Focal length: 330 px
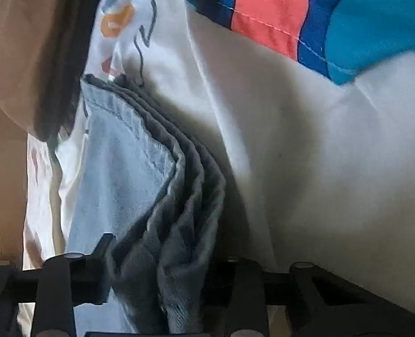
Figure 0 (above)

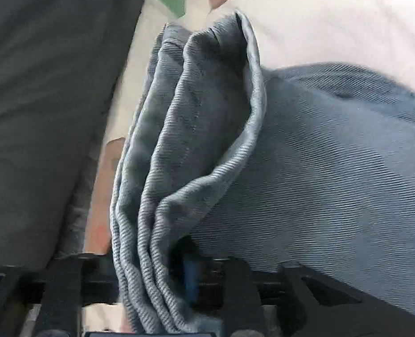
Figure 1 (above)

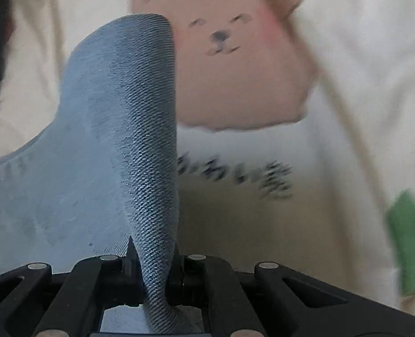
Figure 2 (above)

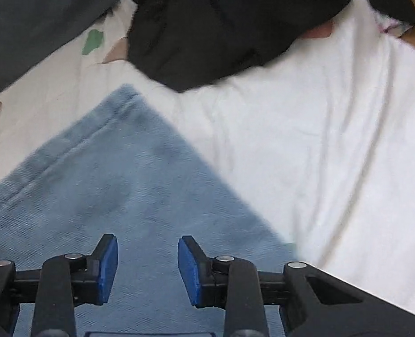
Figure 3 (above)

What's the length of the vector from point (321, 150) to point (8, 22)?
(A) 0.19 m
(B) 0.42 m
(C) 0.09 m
B
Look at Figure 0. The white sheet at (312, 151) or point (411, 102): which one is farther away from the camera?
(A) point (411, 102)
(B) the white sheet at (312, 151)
B
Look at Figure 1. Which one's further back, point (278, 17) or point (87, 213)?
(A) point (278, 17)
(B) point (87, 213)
B
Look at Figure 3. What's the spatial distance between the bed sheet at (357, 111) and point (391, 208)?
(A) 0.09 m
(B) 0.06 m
A
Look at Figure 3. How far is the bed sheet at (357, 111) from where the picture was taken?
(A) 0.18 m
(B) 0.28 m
B
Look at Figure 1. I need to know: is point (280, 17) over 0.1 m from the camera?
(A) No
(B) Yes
B
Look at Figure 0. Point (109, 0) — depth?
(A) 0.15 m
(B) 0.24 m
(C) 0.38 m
B
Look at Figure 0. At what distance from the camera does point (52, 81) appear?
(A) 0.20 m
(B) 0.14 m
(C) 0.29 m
C
